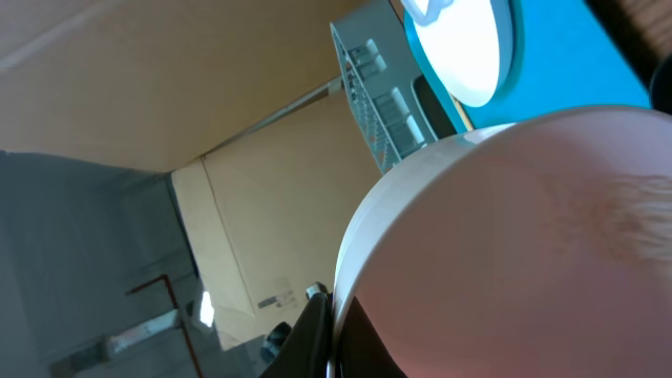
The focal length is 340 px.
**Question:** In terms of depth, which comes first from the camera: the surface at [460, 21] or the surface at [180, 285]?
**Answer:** the surface at [460, 21]

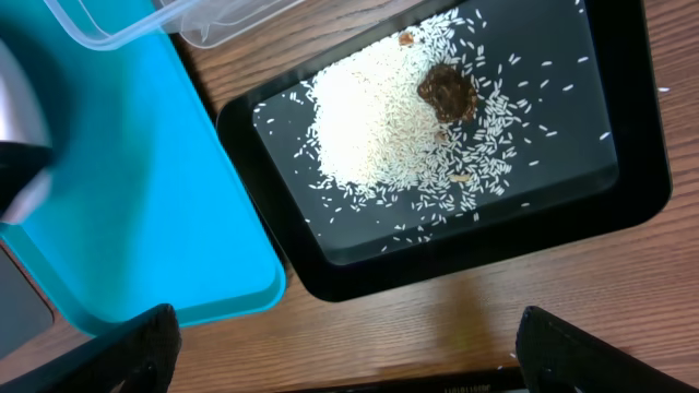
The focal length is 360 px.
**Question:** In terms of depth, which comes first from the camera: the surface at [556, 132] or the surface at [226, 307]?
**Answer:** the surface at [556, 132]

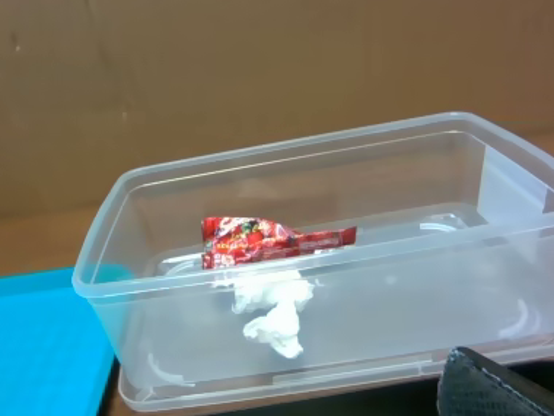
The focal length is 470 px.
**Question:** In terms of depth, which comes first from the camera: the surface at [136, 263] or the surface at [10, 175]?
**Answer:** the surface at [136, 263]

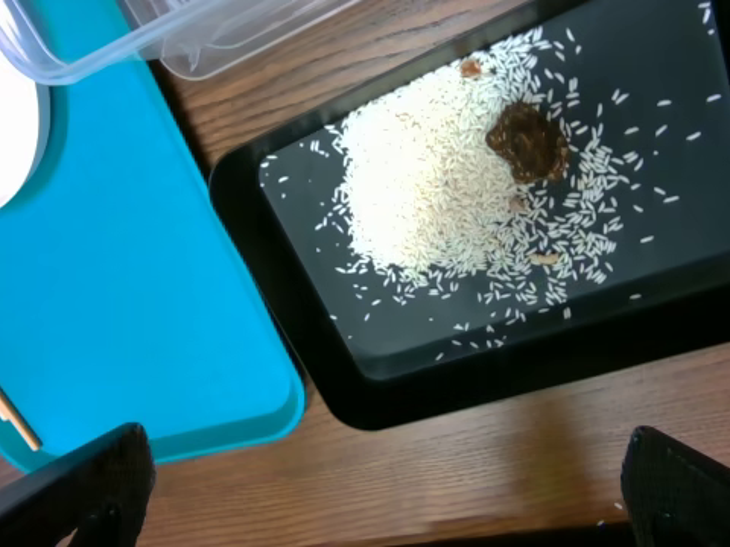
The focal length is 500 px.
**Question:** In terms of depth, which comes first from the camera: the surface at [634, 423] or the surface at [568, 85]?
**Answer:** the surface at [568, 85]

